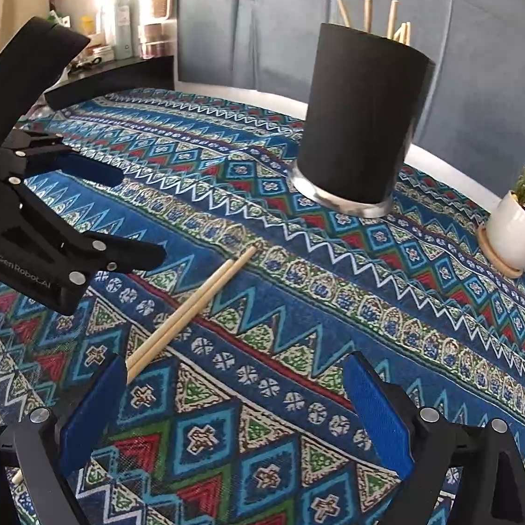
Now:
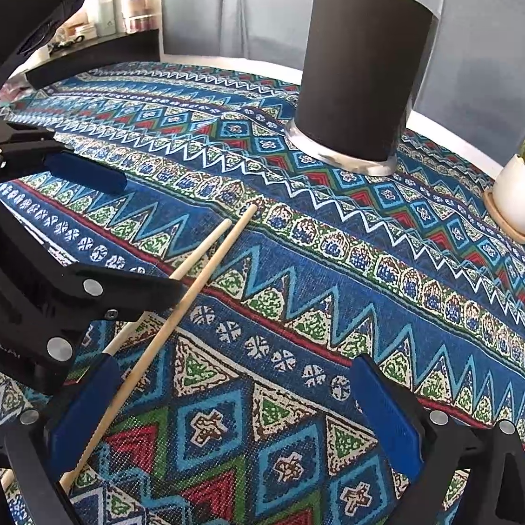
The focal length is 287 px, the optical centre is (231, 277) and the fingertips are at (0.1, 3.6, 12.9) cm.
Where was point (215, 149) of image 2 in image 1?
[220, 191]
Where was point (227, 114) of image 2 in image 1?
[234, 154]
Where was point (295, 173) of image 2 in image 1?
[293, 216]
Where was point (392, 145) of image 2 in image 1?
[387, 187]
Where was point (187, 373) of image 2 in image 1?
[187, 394]
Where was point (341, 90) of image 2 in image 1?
[339, 136]
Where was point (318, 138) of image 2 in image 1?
[317, 181]
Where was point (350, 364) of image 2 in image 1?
[327, 392]
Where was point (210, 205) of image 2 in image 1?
[214, 247]
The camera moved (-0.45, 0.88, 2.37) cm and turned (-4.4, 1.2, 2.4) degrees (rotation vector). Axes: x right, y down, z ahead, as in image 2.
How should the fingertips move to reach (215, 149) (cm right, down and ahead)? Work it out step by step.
Same point in image 1: (220, 191)
Lens distortion: too large to triangulate
Depth by eye ~ 21.9 cm
Right of the camera ~ -1.3 cm
Down from the camera ~ -10.5 cm
Offset = (right, down, depth) - fingertips = (-1.3, -10.5, 21.9) - (0.1, 3.6, 12.9) = (-1.4, -14.1, 9.0) cm
Between the fingers? no
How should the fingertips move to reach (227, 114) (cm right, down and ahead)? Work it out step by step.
Same point in image 1: (234, 154)
Lens distortion: too large to triangulate
Depth by eye ~ 25.2 cm
Right of the camera ~ -0.3 cm
Down from the camera ~ -16.1 cm
Offset = (right, down, depth) - fingertips = (-0.3, -16.1, 25.2) - (0.1, 3.6, 12.9) = (-0.4, -19.7, 12.3) cm
Between the fingers? no
